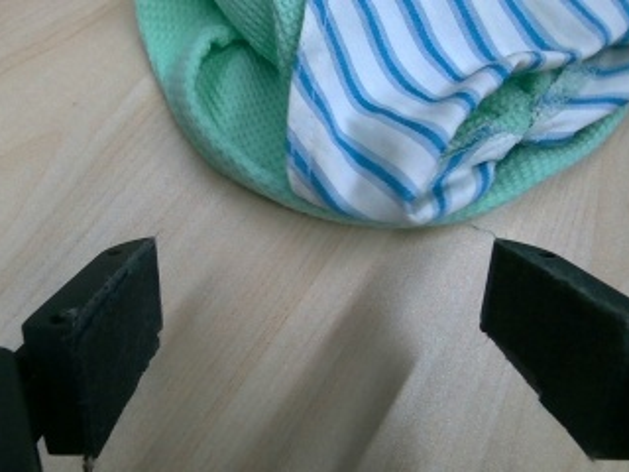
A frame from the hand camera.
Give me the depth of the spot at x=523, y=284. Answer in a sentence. The distance between the camera and the spot at x=523, y=284 comes out to 8.6 cm.
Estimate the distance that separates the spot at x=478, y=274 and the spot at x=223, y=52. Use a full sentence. Going straight from the spot at x=478, y=274 to the spot at x=223, y=52 covers 11.0 cm.
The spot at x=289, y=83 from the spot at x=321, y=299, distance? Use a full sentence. Measured point to point, the spot at x=289, y=83 and the spot at x=321, y=299 are 6.5 cm apart.
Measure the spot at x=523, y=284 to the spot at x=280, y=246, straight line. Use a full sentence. A straight line from the spot at x=523, y=284 to the spot at x=280, y=246 would be 6.6 cm long.
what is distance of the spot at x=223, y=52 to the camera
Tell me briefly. The spot at x=223, y=52 sits 14.0 cm from the camera.
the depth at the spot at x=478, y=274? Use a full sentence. From the lens, the spot at x=478, y=274 is about 13.6 cm away.
